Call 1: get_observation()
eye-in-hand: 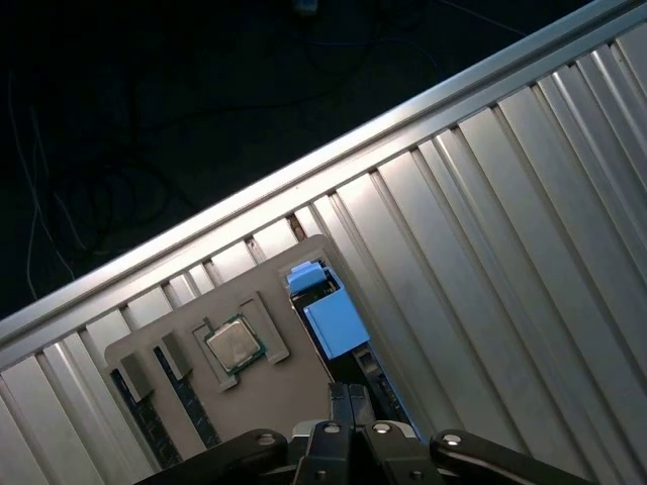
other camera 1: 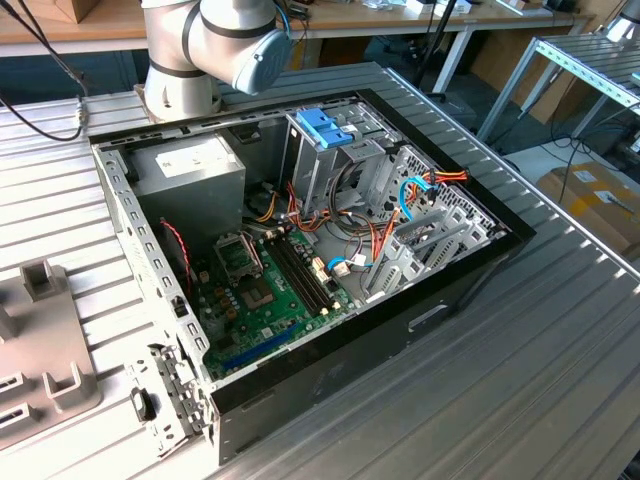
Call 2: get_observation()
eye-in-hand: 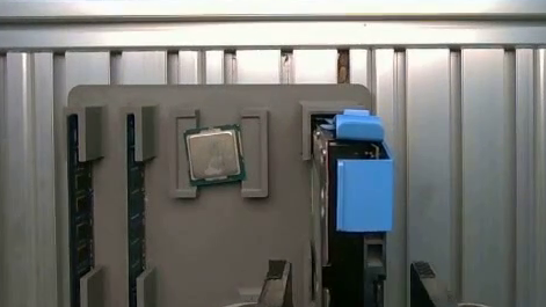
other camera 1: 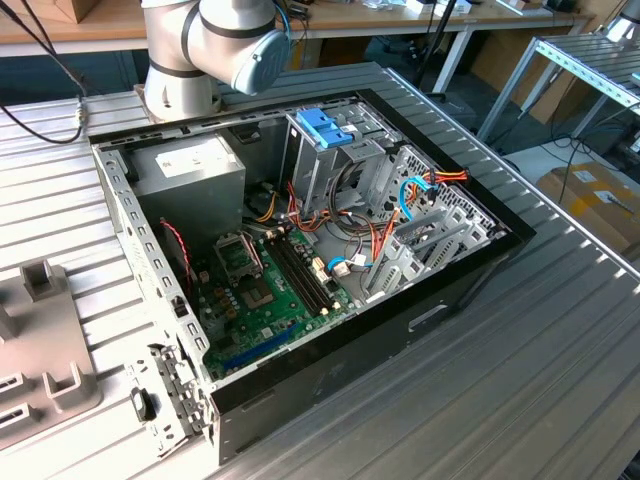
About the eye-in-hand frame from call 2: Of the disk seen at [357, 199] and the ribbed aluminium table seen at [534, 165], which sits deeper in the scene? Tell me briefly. Farther: the ribbed aluminium table
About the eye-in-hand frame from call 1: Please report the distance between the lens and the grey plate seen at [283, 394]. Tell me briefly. Roughly 32.7 centimetres.
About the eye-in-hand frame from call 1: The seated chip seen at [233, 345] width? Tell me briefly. Probably around 3.5 centimetres.
